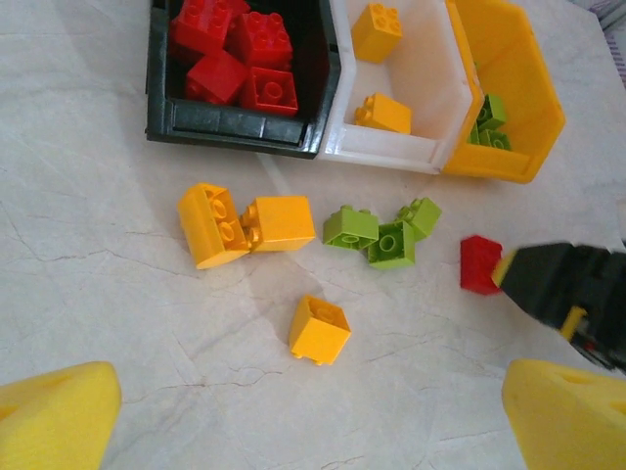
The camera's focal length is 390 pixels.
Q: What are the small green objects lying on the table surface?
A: Green toy building bricks
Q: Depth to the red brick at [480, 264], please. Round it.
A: 0.34 m
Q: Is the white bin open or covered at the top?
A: The white bin is open at the top.
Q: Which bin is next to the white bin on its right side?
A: The yellow-orange bin is next to the white bin on its right.
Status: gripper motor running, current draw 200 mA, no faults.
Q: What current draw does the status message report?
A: The status message reports a current draw of 200 mA.
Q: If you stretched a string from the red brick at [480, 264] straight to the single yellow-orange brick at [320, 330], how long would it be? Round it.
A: 0.17 m
